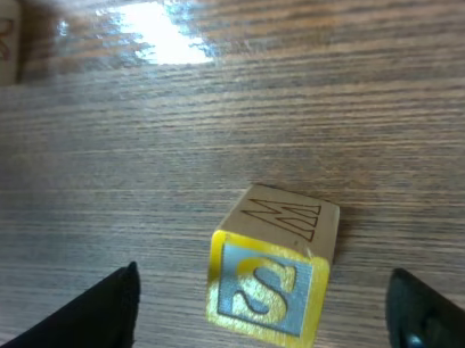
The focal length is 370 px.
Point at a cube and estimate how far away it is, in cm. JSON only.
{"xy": [272, 241], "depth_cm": 8.8}
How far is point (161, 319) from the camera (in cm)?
14.6
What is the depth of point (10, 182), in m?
0.146
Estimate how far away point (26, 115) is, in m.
0.134
